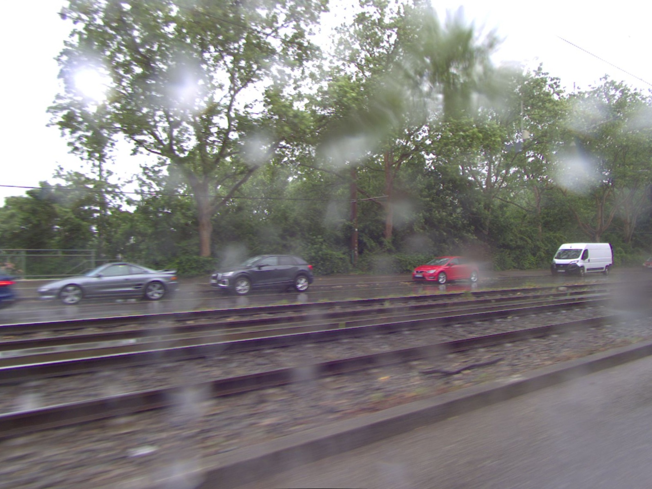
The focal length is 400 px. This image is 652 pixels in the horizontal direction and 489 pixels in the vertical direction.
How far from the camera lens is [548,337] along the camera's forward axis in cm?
663

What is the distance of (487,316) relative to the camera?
853 centimetres

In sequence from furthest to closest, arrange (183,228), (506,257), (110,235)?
(506,257) > (110,235) > (183,228)

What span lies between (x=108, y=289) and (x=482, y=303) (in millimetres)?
11167

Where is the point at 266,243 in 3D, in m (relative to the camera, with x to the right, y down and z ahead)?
(-3.35, -0.03, 22.64)

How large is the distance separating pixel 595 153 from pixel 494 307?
36.2m

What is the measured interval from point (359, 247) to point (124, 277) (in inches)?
694

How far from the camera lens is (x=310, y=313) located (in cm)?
798

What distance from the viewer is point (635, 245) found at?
52.4 m

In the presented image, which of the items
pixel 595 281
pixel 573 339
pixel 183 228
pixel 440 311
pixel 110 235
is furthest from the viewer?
pixel 110 235

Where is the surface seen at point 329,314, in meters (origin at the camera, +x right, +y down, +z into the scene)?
(0.08, 1.38, 8.16)

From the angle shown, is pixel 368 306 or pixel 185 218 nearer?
pixel 368 306

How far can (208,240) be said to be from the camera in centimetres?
2183

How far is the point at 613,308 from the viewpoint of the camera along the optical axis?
1008cm

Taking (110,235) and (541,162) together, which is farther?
(541,162)

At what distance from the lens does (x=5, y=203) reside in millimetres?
18631

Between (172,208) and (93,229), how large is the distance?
558 cm

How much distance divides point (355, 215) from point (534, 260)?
19929mm

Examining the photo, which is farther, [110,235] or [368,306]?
[110,235]

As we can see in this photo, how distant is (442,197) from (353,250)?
883cm

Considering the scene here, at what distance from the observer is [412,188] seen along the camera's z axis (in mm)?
27558

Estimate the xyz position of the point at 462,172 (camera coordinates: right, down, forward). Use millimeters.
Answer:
(10225, -5146, 30203)

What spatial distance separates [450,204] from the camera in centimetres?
3123
